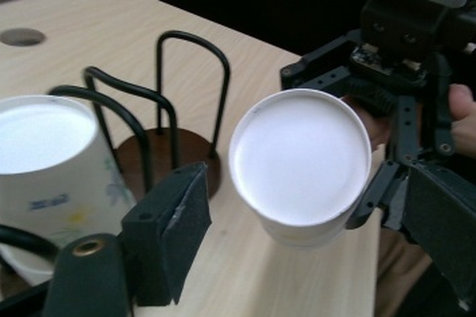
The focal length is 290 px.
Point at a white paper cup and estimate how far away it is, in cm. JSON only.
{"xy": [301, 151], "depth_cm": 11.0}
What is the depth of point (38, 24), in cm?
40.9
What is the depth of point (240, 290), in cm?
23.9
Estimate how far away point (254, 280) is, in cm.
24.8
